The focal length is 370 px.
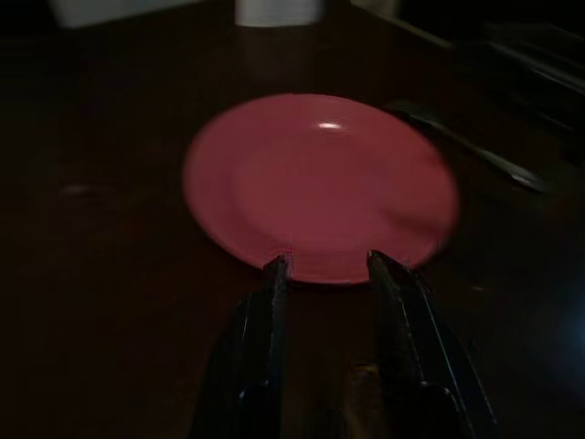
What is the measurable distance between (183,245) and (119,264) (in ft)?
0.136

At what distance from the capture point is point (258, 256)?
0.236 metres

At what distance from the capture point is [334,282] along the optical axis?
0.745 feet

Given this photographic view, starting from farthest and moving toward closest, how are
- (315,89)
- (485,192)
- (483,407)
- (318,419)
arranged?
1. (315,89)
2. (485,192)
3. (318,419)
4. (483,407)

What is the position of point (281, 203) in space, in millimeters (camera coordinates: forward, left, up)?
(287, 11, 12)

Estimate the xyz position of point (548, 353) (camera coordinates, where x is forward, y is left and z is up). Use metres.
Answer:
(0.230, -0.158, -0.084)

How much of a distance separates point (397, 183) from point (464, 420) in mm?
267

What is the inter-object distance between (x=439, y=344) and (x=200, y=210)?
20.4 centimetres

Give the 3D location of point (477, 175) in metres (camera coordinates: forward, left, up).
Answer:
(0.339, -0.167, 0.040)

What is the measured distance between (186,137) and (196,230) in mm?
106

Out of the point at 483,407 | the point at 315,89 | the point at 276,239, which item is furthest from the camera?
the point at 315,89

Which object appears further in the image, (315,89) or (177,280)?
(315,89)

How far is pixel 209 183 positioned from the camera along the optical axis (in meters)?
0.277

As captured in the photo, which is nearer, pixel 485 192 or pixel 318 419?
pixel 318 419

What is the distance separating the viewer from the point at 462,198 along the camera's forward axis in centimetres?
31.6

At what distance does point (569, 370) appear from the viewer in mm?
224

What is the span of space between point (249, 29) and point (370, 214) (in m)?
0.339

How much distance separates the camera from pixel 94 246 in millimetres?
247

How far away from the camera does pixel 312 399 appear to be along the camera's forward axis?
0.200 meters

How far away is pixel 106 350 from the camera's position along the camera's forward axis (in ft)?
0.676

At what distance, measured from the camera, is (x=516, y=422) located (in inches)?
7.97

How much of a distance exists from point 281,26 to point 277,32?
21mm

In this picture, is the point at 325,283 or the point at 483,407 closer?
the point at 483,407
